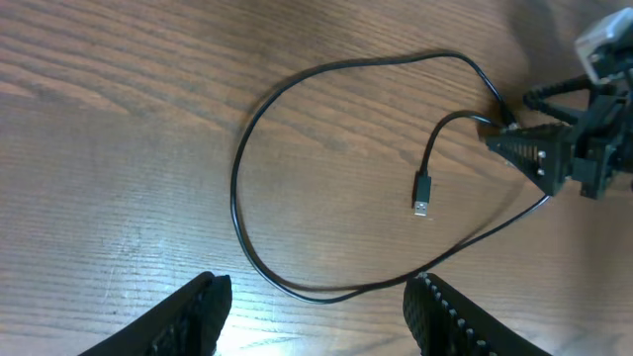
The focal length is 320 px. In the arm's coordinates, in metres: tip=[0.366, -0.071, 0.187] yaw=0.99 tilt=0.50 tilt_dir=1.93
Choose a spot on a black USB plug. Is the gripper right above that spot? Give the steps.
Black USB plug: at (422, 179)
Where the gripper would land: (247, 204)
Error right in the image: about 0.171 m
Error up in the image: about 0.022 m
Image right, in the arm's axes = (cos(yaw), sin(yaw)) = (cos(0.99), sin(0.99)) = (0.549, 0.836)
Image up, in the arm's axes = (-sin(yaw), cos(yaw)) = (-0.836, 0.549)
Move = error right * image right + error up * image up = 0.171 * (0.549, 0.836) + 0.022 * (-0.836, 0.549) = (0.075, 0.155) m
Goal = tip + move = (0.366, -0.071) + (0.075, 0.155) = (0.441, 0.084) m
Length of the move = sqrt(0.075^2 + 0.155^2) = 0.172 m
Lined up (within 0.02 m)? 0.172 >= 0.02, so no
